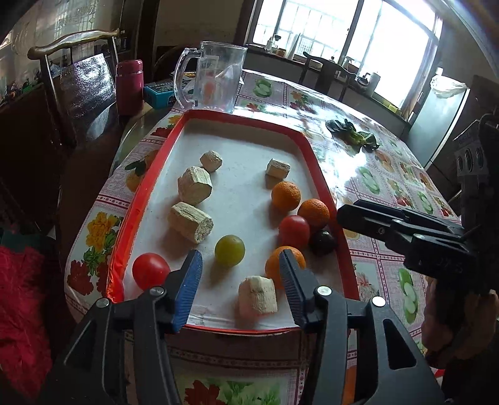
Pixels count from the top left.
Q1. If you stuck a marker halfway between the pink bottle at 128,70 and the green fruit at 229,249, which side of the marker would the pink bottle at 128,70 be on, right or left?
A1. left

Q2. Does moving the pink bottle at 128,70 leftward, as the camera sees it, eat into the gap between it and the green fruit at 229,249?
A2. no

